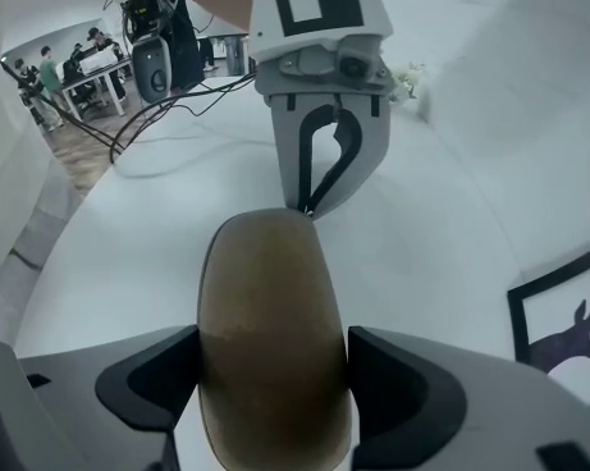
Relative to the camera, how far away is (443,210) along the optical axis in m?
0.220

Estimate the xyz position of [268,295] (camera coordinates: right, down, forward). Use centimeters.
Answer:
(-1.4, 3.1, 9.9)

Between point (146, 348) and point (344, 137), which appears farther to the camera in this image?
point (344, 137)

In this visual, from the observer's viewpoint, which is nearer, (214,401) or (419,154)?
(214,401)

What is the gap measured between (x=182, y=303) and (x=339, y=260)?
137 millimetres

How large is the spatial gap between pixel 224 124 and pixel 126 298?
0.283m

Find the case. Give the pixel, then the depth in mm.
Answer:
[271, 348], 85 mm

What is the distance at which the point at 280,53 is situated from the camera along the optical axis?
0.103 meters

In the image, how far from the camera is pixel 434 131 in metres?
0.362

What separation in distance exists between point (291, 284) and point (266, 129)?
0.260 metres

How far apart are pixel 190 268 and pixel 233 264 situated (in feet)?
0.229

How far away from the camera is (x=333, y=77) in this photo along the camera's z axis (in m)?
0.108

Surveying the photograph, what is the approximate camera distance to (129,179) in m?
0.197

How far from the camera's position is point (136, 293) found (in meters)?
0.130

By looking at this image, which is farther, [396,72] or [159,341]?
[396,72]

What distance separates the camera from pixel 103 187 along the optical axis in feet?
0.610

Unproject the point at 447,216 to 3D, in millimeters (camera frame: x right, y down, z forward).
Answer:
(194, -22, 215)

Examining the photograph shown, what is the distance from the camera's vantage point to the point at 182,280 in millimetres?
143
